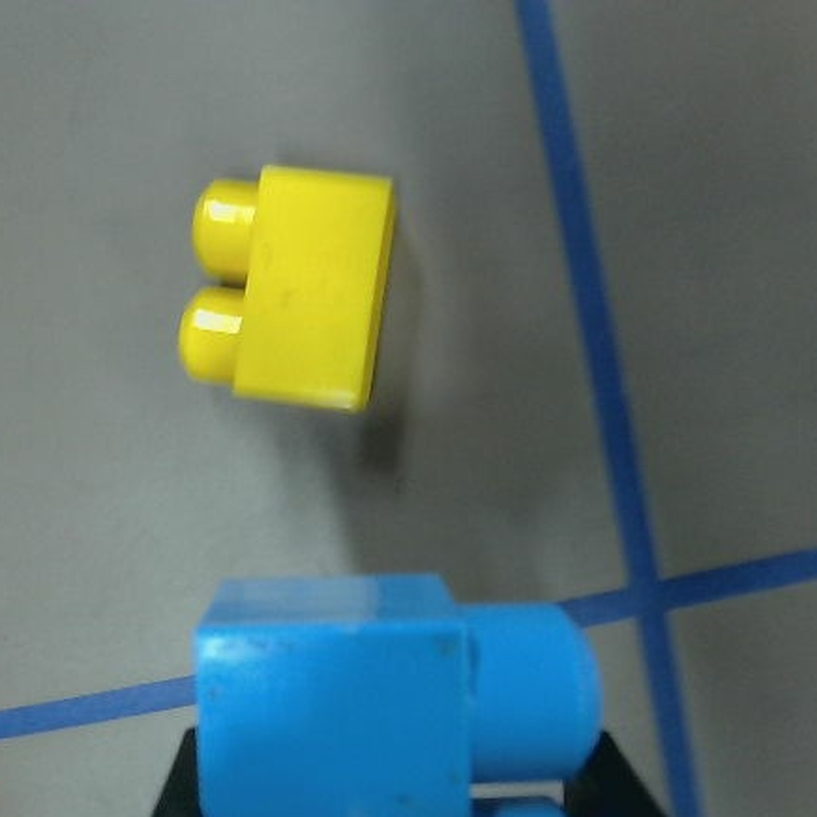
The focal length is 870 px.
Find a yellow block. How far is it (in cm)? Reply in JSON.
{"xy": [306, 238], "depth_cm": 24.6}
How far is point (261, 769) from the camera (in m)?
0.12
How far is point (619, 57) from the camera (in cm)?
26.3
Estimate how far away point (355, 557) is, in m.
0.28
